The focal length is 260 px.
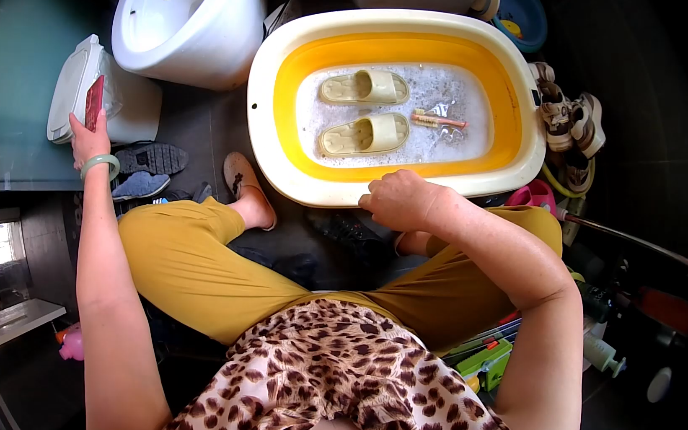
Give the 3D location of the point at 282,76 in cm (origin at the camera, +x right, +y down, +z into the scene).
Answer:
(-14.9, -35.0, 57.1)

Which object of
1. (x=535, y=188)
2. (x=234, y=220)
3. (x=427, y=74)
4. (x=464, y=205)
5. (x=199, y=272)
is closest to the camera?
(x=464, y=205)

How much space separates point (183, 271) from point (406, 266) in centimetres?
59.0

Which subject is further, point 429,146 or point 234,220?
point 429,146

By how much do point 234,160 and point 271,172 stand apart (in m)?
0.230

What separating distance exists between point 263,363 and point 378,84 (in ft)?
2.153

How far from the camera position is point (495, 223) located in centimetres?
26.0

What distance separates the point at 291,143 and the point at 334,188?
0.614 ft

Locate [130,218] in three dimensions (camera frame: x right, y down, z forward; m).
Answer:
(-0.292, 0.007, 0.264)

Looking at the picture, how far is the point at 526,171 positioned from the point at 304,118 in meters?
0.617

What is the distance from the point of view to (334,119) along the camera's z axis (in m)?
0.685

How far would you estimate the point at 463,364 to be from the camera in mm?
471

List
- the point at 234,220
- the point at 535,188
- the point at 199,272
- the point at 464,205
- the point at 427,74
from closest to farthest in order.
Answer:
the point at 464,205 < the point at 199,272 < the point at 234,220 < the point at 535,188 < the point at 427,74

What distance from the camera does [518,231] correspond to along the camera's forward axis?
252 millimetres

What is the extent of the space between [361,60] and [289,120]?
0.280 metres

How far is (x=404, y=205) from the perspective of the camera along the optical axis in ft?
0.996

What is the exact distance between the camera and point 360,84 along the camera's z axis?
66.5cm

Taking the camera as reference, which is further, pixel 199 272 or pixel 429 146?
pixel 429 146

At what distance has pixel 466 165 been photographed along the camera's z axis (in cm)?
63.9

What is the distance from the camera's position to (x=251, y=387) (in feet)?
0.640

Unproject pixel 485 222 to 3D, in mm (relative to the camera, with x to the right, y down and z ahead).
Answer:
(161, 9, 261)

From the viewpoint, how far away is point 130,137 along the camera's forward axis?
0.590m

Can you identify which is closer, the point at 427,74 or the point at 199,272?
the point at 199,272
